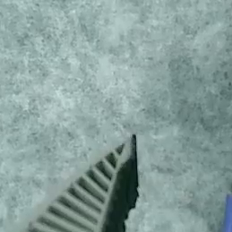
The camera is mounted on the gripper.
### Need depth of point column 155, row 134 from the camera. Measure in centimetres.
15.9 cm

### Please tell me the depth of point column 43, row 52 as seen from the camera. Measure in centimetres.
16.9 cm

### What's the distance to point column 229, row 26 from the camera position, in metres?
0.151 m

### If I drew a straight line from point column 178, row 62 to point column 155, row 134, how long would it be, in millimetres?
30 mm

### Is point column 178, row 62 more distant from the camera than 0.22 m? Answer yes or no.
No

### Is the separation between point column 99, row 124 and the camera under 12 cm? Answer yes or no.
No

